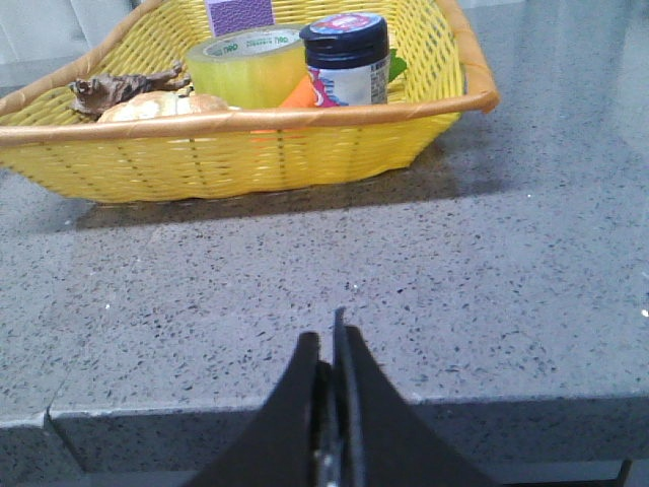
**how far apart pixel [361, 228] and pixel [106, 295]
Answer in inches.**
roughly 5.2in

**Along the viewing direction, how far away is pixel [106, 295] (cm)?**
roughly 24.5cm

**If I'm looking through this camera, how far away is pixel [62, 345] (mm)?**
roughly 219mm

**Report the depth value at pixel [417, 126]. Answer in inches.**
roughly 10.0in

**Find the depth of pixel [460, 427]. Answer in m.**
roughly 0.180m

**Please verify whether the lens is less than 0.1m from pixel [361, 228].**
no

